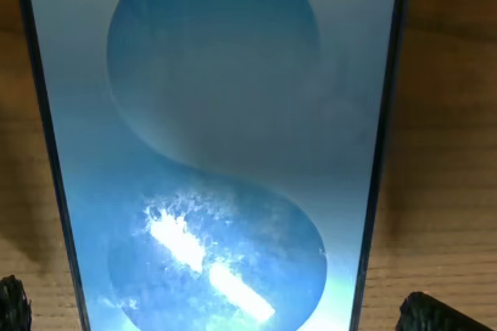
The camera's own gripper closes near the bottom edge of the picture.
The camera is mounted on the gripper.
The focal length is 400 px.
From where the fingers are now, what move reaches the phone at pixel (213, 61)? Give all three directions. 0.1cm to the right / 5.8cm up / 1.2cm forward
